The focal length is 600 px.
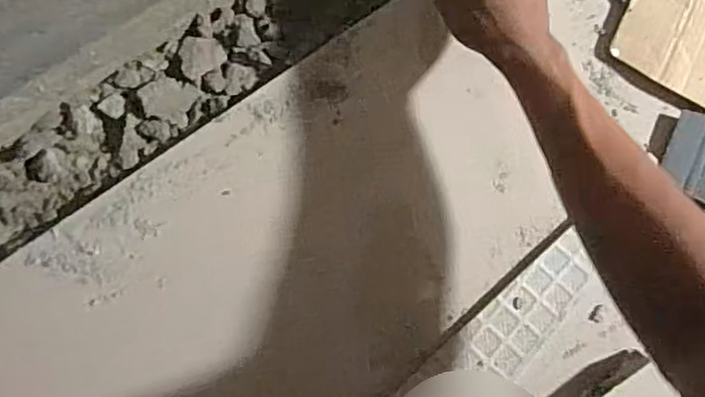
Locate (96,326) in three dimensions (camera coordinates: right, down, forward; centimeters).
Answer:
(-20.5, 10.4, 55.1)

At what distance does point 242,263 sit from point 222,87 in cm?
16.1

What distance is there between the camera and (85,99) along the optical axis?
56.5 centimetres

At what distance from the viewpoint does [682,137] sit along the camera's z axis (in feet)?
1.73

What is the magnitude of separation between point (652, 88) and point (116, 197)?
498mm

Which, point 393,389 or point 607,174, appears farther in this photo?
point 393,389

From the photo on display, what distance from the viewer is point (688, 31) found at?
0.52 meters

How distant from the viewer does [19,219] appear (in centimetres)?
57.9

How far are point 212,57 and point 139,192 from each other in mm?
134

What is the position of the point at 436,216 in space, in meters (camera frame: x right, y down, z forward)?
(0.081, 0.017, 0.551)

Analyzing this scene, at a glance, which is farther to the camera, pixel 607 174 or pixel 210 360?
pixel 210 360

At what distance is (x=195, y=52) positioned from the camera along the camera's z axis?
0.56m

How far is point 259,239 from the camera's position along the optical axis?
55.5 centimetres

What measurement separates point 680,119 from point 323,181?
13.54 inches

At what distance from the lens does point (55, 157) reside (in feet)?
1.87

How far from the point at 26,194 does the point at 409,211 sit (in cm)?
32.7

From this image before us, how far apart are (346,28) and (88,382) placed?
1.218 ft

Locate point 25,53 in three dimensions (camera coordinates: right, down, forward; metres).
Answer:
(-0.203, -0.094, 0.423)

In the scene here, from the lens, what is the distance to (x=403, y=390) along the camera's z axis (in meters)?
0.54

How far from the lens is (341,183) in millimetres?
555
